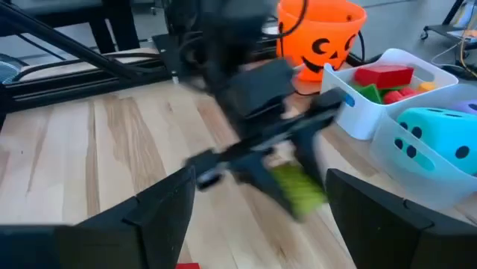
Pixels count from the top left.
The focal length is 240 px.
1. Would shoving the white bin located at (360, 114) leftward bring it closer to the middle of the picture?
yes
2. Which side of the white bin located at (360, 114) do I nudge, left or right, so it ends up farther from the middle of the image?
left
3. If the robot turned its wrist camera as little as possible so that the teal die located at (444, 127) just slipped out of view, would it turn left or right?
left
